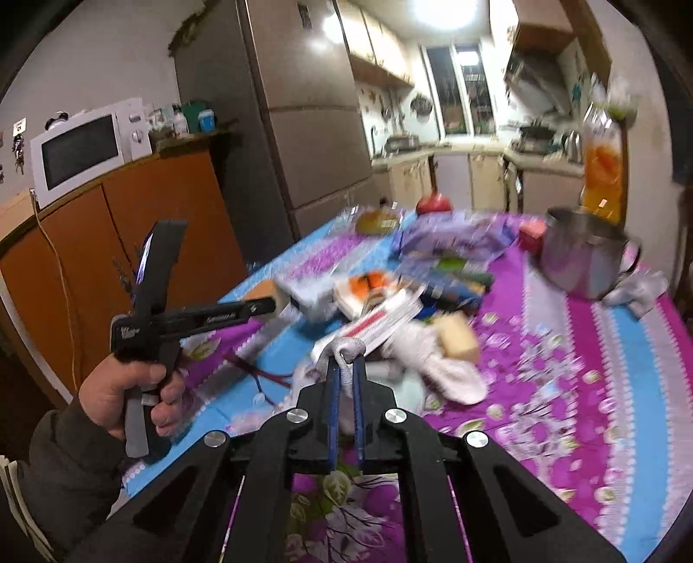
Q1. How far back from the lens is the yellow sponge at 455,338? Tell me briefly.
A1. The distance between the lens and the yellow sponge at 455,338 is 0.218 meters.

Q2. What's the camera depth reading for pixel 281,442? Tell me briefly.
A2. The estimated depth of pixel 281,442 from the camera is 0.066 meters.

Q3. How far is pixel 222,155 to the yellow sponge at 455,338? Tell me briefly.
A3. The distance from pixel 222,155 to the yellow sponge at 455,338 is 1.014 meters.

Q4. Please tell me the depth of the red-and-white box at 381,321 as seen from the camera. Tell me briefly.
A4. From where the picture was taken, the red-and-white box at 381,321 is about 0.239 meters away.

